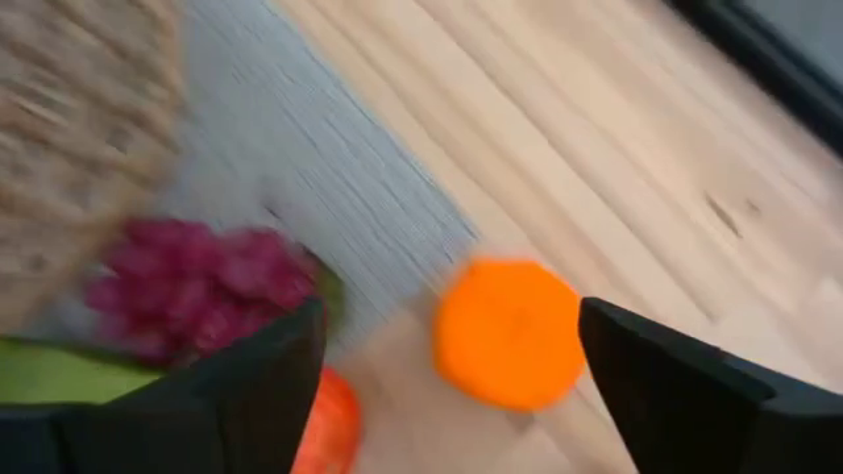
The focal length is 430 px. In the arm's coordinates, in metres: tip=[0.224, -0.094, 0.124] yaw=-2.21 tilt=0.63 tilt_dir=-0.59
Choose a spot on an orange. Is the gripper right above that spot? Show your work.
Orange: pixel (509, 333)
Going straight down, the gripper lands at: (449, 331)
Gap right in the picture ≈ 0.026 m
Gap up in the picture ≈ 0.000 m
Picture right, in the arm's axes = (cos(yaw), sin(yaw)) = (cos(-2.21), sin(-2.21)) = (-0.597, -0.803)
Picture up, in the arm's axes = (-sin(yaw), cos(yaw)) = (0.803, -0.597)
Move = gap right × picture right + gap up × picture up = 0.026 × (-0.597, -0.803) + 0.000 × (0.803, -0.597) = (-0.016, -0.021) m
Goal = tip + move = (0.224, -0.094) + (-0.016, -0.021) = (0.208, -0.115) m
Length of the move = √((-0.016)² + (-0.021)²) = 0.026 m
Lined up (within 0.02 m)? 0.026 ≥ 0.02, so no
